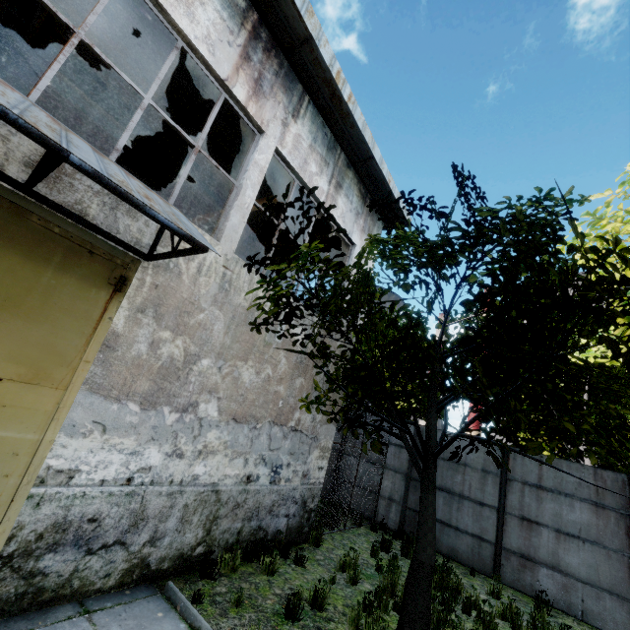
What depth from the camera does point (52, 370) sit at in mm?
3770

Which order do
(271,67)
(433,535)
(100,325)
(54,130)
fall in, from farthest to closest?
(271,67), (433,535), (100,325), (54,130)

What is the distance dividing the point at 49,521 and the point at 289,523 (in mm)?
5015

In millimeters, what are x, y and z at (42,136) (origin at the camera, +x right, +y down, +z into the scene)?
(-2169, -1424, 2510)

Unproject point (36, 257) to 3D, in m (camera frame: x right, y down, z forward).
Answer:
(-3.20, -0.66, 3.62)

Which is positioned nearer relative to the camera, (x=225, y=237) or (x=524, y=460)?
(x=225, y=237)

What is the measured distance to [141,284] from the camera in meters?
4.57

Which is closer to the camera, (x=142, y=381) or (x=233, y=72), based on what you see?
(x=142, y=381)

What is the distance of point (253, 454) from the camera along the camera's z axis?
6398 millimetres

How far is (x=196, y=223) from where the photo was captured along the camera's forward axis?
37.5 feet

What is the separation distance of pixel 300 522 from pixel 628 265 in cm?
803

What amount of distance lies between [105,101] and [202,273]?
834 centimetres

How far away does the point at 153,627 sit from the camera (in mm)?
3980

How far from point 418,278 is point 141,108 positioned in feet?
16.2

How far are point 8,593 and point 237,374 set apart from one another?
12.3ft

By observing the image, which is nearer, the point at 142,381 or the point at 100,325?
the point at 100,325

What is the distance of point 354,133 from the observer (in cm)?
815

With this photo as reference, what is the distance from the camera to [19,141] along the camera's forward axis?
350cm

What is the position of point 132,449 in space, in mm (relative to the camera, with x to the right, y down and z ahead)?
(-2634, 1938, 4543)

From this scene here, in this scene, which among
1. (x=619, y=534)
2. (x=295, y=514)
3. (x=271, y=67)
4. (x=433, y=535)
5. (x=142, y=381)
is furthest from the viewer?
(x=619, y=534)

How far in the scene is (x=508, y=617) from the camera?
679 cm

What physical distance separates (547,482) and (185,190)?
15933 millimetres

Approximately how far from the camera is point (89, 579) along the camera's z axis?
13.6ft
